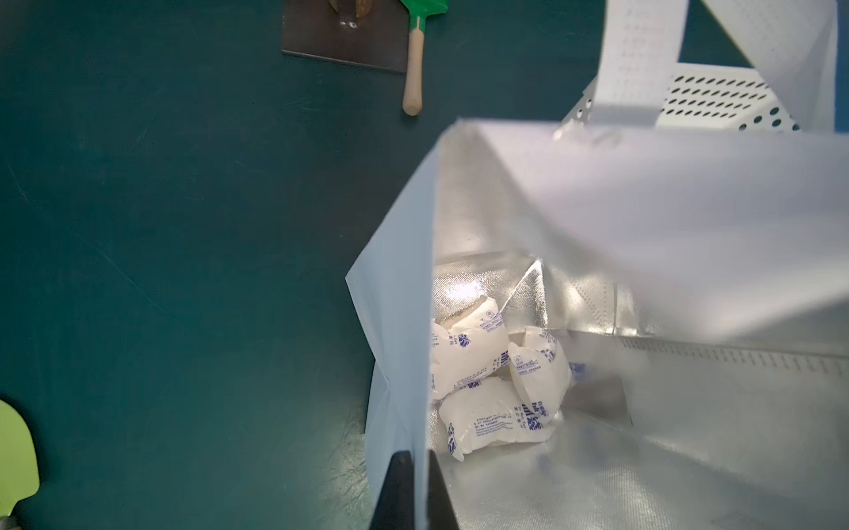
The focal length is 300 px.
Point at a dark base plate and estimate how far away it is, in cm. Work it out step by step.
Pixel: (316, 35)
Edges: (282, 29), (407, 36)
Apparent size = sqrt((407 - 282)**2 + (36 - 29)**2) = 125 px
Actual size ~ 13.7 cm
Depth = focal length * actual size / apparent size = 300 * 13.7 / 125 = 32.9 cm
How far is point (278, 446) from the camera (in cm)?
28.6
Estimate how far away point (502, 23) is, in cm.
37.3
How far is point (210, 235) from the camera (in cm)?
29.2
